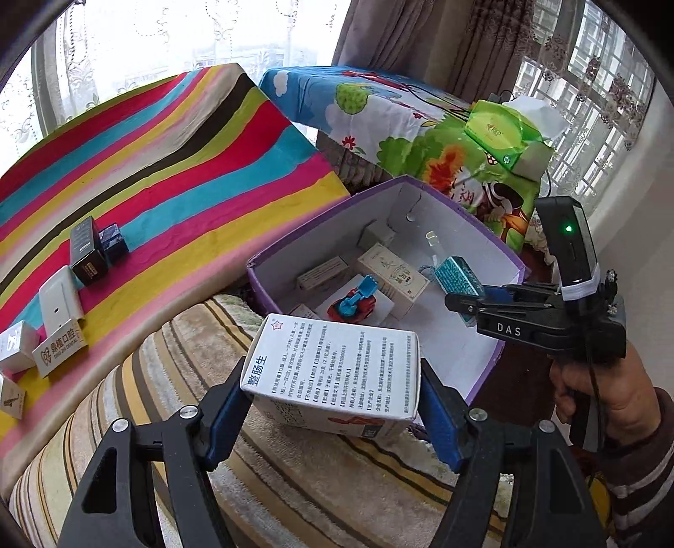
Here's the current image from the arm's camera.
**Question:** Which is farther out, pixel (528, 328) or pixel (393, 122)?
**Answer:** pixel (393, 122)

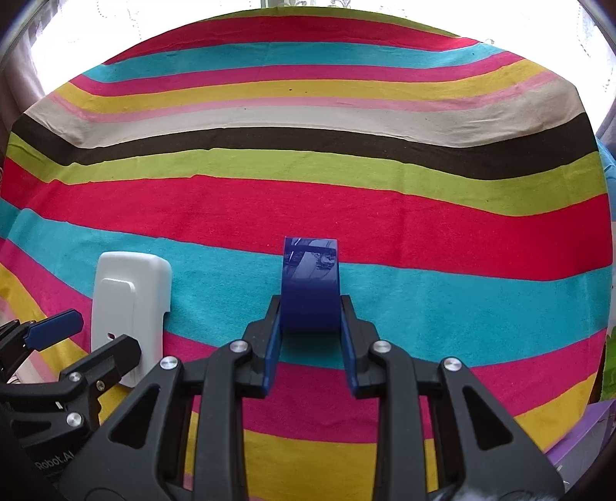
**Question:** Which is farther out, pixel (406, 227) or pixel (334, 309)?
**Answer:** pixel (406, 227)

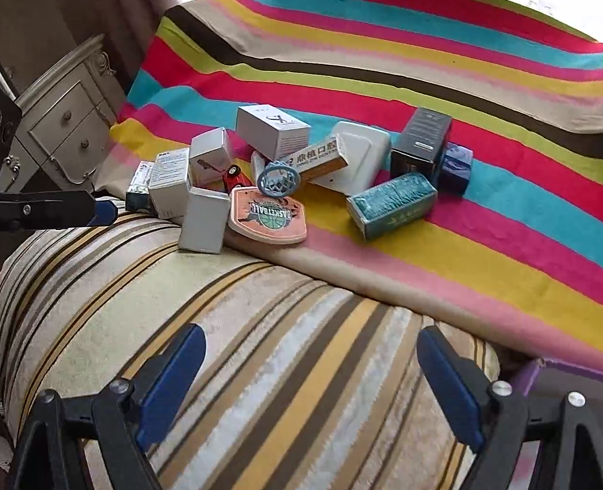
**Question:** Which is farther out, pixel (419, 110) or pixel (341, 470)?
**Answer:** pixel (419, 110)

